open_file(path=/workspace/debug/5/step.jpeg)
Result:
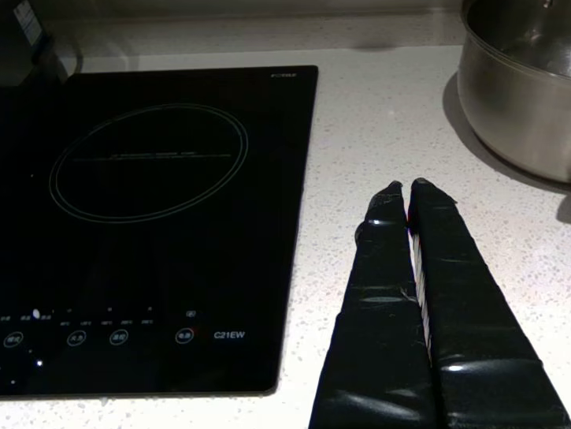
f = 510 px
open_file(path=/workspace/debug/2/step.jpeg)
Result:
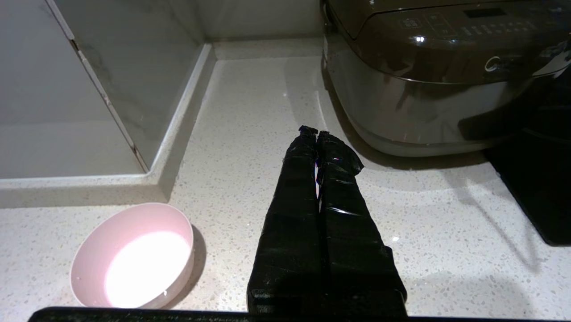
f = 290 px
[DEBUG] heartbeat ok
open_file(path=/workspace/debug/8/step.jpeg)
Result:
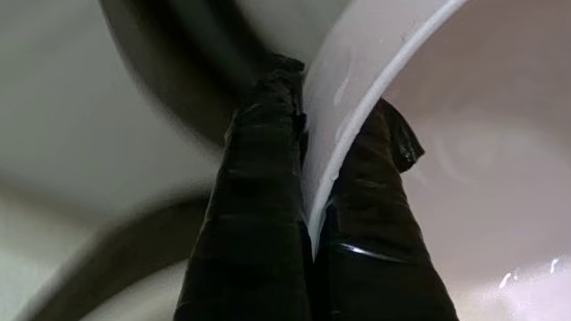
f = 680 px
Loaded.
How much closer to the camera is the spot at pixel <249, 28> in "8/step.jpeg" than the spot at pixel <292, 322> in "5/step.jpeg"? 7.1 cm
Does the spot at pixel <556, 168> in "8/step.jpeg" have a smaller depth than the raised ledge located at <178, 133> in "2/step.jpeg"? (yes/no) yes
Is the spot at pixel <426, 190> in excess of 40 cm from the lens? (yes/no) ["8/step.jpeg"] no
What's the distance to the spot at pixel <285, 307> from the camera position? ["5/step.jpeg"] 37.6 cm
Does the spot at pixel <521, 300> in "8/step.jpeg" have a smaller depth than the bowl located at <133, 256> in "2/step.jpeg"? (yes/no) yes
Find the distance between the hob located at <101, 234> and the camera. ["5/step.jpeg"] 45.8 cm
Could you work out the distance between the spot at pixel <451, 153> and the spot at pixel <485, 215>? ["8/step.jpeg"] 1.9 cm
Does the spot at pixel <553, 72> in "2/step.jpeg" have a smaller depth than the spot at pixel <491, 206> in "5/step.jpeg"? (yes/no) yes
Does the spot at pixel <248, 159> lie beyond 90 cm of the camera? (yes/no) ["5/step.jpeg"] no
